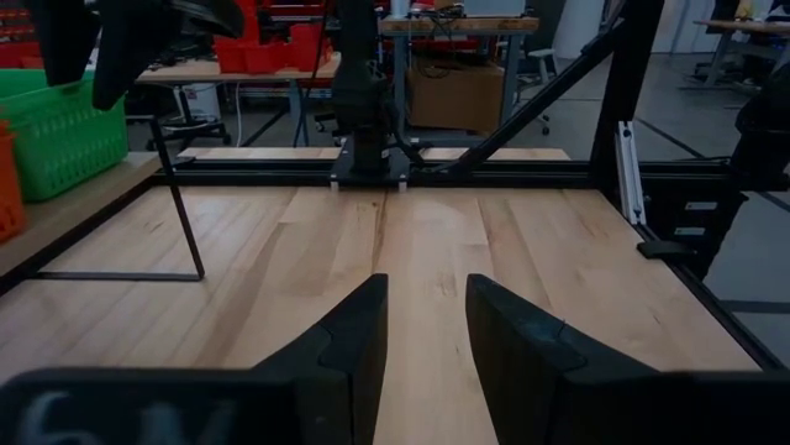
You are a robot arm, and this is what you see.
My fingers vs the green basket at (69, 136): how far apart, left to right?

Should be 23.3 centimetres left.

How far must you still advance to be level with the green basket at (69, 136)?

Something like 17.5 centimetres.

